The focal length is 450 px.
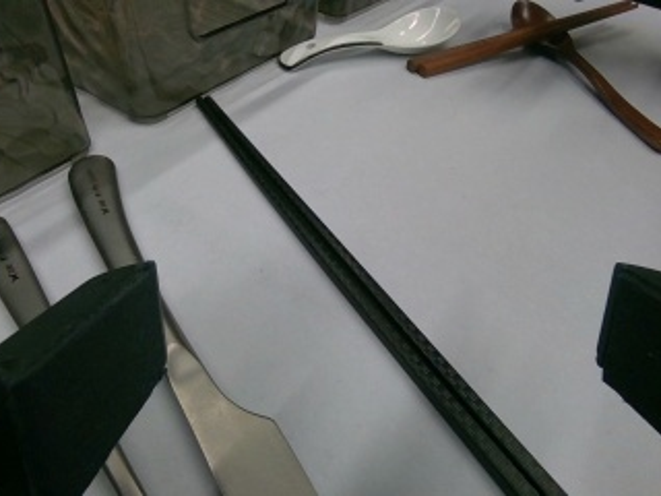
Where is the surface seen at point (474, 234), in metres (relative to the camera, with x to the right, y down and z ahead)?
(0.064, -0.006, 0.199)

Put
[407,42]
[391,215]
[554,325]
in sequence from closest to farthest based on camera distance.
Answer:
1. [554,325]
2. [391,215]
3. [407,42]

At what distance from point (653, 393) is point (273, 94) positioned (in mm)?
231

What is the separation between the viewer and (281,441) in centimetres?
13.0

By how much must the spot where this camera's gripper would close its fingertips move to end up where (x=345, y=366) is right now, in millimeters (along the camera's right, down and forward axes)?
(-7, 32, 36)

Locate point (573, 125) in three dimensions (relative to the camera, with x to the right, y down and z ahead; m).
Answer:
(0.151, -0.076, 0.274)

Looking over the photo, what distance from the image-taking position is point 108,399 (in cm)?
6.9

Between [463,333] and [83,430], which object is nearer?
[83,430]

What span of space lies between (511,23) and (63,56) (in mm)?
324

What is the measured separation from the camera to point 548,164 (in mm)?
243

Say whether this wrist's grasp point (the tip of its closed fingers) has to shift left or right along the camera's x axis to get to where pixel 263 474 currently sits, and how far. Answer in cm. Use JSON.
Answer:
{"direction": "left", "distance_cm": 3.0}

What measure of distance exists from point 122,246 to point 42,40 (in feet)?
0.260

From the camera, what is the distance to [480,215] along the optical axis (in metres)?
0.208

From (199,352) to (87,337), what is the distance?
0.087 metres

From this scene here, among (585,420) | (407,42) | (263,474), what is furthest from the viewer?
(407,42)

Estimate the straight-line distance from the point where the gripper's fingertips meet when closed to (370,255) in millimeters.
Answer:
70

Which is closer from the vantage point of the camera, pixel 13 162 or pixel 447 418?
pixel 447 418

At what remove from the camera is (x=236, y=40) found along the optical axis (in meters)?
0.242

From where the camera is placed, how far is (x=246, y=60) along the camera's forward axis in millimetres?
256

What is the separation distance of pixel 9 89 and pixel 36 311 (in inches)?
3.17

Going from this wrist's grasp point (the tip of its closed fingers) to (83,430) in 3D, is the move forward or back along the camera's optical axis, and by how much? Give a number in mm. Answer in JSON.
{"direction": "back", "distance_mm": 50}

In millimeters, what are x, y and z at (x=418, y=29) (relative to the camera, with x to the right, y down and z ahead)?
(61, -152, 310)

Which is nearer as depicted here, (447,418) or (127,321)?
(127,321)

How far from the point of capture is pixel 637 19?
419 millimetres

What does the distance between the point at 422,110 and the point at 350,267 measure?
13.4 cm

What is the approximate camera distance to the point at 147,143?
21.2 centimetres

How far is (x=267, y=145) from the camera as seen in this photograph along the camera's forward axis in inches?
8.78
